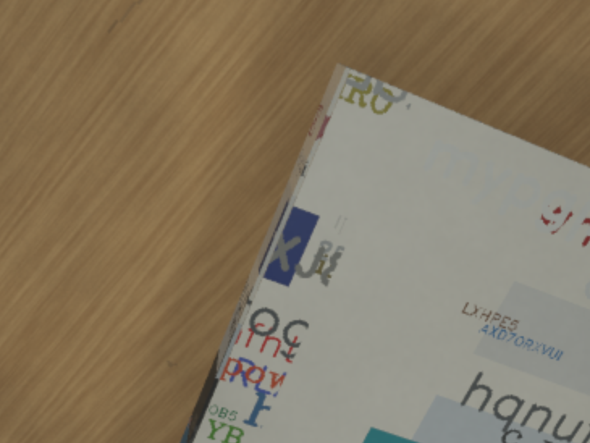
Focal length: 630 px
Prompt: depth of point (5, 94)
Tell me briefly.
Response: About 14.8 cm from the camera.

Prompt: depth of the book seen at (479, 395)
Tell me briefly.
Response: About 16.0 cm from the camera.

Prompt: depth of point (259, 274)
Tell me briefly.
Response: About 14.9 cm from the camera.

